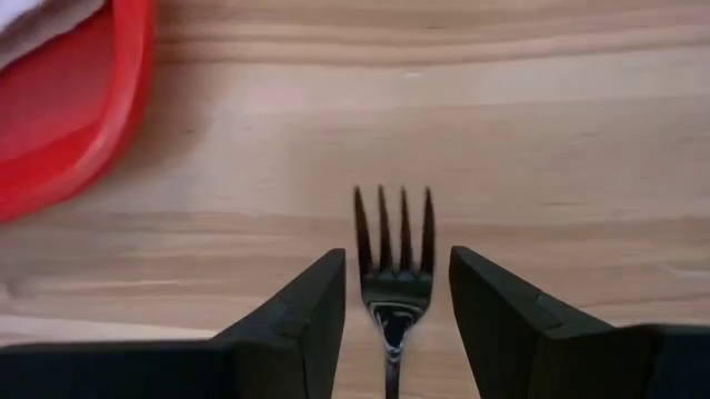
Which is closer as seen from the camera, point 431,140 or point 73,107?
point 431,140

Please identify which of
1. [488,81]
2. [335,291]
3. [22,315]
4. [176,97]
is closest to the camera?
[335,291]

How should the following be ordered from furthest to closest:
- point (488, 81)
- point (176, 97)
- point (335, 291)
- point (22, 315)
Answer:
point (22, 315) → point (176, 97) → point (488, 81) → point (335, 291)

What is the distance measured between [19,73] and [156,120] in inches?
2.32

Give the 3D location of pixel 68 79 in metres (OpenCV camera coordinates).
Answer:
(-0.108, -0.045, 0.137)

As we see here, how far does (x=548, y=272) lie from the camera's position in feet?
0.395

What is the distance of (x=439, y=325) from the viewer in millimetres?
135

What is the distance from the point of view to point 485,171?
0.115m

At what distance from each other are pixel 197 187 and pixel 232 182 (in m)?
0.015

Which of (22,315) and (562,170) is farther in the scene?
(22,315)

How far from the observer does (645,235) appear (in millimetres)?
111

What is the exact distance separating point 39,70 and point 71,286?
9.5 cm

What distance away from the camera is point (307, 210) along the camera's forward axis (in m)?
0.133

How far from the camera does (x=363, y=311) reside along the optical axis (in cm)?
14.0

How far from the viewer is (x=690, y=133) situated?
0.329 ft

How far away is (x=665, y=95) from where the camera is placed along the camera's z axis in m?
0.099

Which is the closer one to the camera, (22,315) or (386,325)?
(386,325)

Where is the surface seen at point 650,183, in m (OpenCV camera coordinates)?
(0.090, -0.005, 0.106)

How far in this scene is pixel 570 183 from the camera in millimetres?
111

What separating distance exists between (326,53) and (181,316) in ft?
0.419

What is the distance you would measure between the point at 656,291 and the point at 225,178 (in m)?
0.154

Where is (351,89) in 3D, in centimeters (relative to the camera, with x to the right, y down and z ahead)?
(-0.1, -3.6, 11.7)

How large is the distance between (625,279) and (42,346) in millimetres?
145
